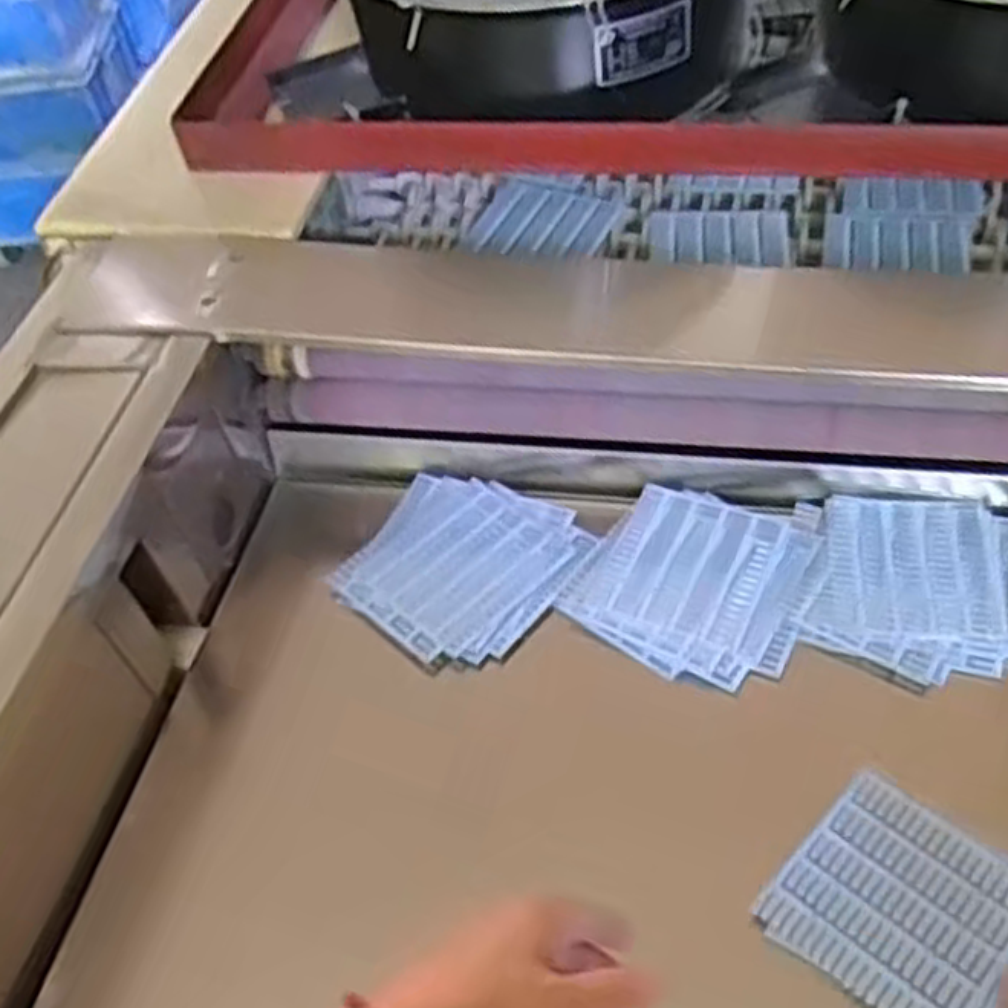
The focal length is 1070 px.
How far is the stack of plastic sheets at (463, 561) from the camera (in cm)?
71.0
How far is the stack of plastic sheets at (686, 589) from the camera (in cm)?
69.5
